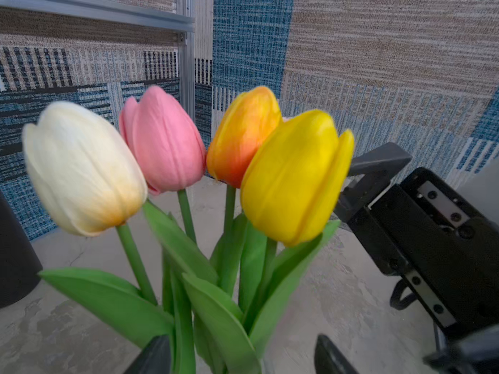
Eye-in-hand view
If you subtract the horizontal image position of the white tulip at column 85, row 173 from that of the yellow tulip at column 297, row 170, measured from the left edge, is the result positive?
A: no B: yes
B
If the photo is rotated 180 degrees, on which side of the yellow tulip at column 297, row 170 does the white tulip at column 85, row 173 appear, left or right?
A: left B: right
B
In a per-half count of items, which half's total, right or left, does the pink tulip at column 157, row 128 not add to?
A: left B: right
B
